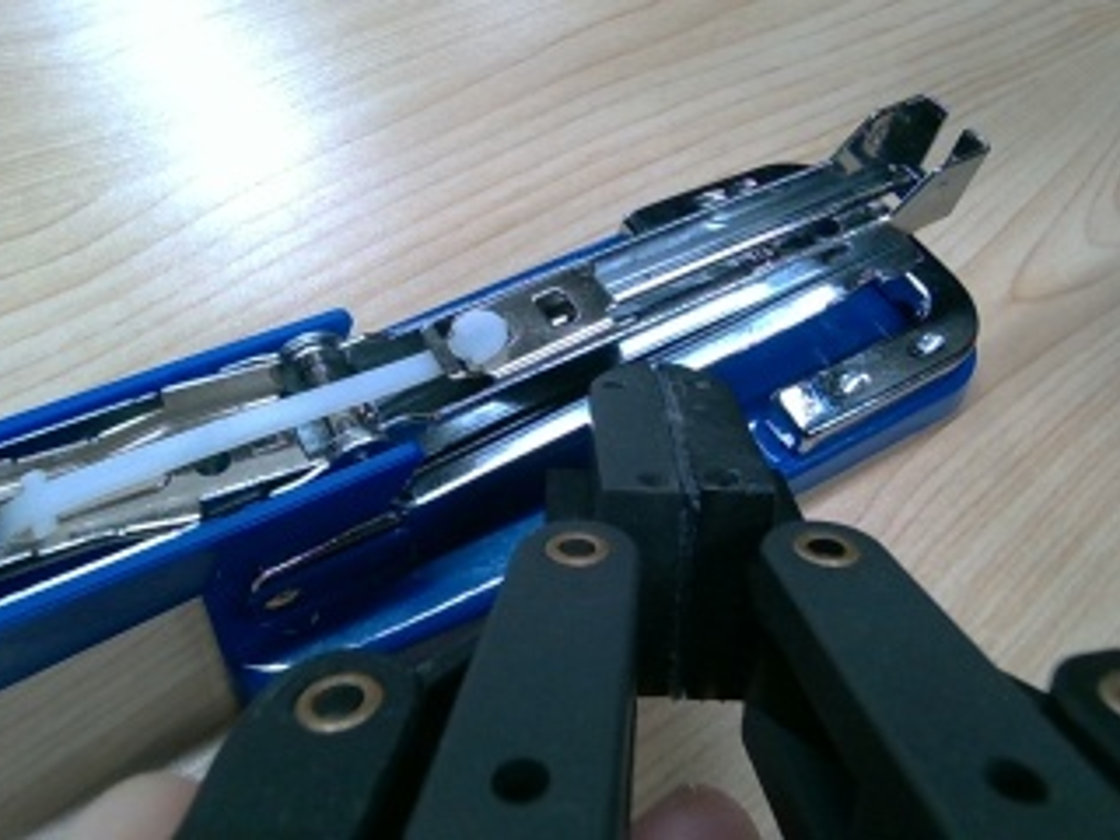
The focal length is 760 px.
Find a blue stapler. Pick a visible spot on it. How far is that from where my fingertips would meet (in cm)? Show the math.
Where the fingertips would meet: at (645, 434), depth ≈ 11.2 cm
Blue stapler: at (292, 481), depth ≈ 8.6 cm
Forward = object depth − fingertip depth = 8.6 − 11.2 = -2.6 cm
Right of the fingertips ≈ -4.2 cm
Down from the fingertips ≈ 0.5 cm
Distance = √(forward² + right² + down²) = √((-2.6)² + (-4.2)² + 0.5²) = 5.0 cm
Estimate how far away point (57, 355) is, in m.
0.13
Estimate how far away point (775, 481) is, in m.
0.07
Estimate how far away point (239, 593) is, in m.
0.09
